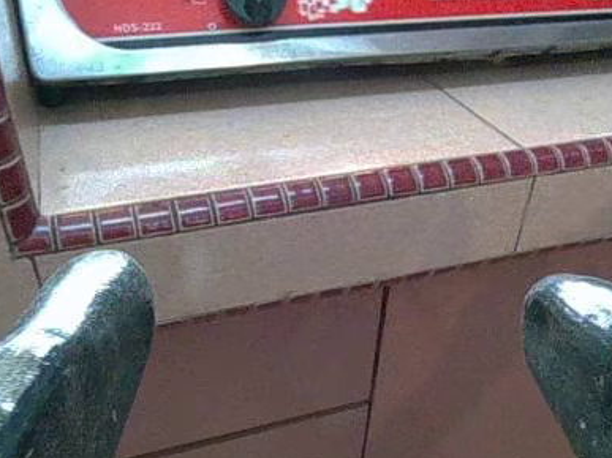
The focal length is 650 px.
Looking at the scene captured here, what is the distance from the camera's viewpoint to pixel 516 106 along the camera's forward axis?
45.8cm

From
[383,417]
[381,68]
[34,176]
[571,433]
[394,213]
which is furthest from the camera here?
[383,417]

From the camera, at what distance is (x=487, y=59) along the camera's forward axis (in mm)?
489

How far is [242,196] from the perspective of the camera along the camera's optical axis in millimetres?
344

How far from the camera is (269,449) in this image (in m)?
0.548

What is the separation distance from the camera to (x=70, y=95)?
17.50 inches

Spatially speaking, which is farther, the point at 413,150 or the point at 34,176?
the point at 413,150

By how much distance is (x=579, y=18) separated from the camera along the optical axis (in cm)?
49.5

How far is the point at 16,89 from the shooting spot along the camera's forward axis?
1.042 ft

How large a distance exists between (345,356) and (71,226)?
0.268 metres

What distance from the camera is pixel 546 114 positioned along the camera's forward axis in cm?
44.6

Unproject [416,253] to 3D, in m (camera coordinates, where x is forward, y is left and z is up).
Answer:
(0.396, -0.068, -0.016)

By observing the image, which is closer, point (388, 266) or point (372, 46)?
point (388, 266)

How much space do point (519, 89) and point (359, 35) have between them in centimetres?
13.2

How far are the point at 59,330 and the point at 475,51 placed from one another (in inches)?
17.54

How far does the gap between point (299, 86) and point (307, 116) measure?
0.054m

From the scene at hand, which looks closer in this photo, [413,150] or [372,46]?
[413,150]

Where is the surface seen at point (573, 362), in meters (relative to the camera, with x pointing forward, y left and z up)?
(0.089, -0.038, -0.019)

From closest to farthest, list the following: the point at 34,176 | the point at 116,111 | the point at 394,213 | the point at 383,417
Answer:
the point at 34,176 → the point at 394,213 → the point at 116,111 → the point at 383,417

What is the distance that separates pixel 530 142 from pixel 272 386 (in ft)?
0.868

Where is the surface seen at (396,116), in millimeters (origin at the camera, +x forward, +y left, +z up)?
(435, -60, 75)

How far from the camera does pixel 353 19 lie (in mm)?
441

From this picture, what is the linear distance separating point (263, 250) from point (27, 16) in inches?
7.78
